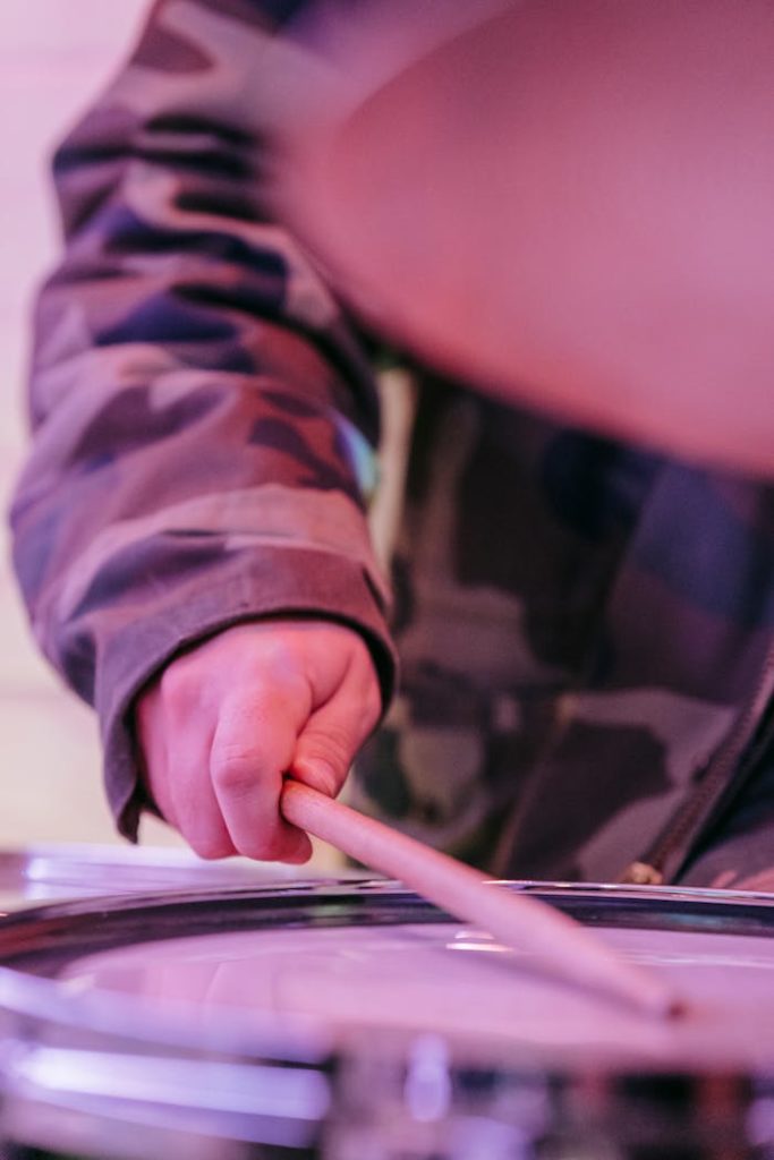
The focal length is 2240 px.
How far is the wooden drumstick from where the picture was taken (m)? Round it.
Around 0.85 metres.
